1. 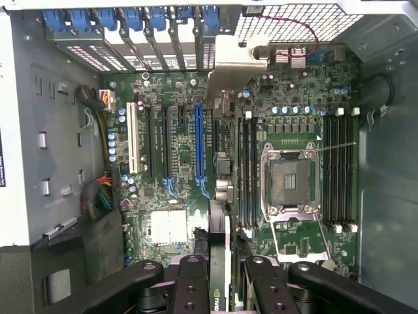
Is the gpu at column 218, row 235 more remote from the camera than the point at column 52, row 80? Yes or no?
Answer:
No.
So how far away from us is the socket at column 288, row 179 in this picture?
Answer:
33.1 centimetres.
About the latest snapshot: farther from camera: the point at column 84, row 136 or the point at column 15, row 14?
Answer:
The point at column 84, row 136.
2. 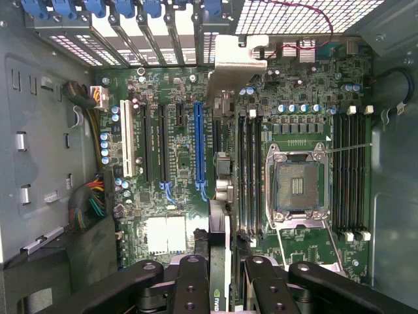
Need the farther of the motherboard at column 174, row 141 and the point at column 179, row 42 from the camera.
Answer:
The motherboard at column 174, row 141.
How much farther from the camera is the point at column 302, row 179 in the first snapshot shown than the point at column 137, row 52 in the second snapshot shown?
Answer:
8.5 centimetres.
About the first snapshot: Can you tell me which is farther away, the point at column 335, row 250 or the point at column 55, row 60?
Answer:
The point at column 335, row 250.
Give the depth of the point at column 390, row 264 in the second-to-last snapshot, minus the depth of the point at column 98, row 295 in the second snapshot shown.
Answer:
20.1 centimetres.
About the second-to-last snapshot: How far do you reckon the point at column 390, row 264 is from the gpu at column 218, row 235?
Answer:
25.5 centimetres.
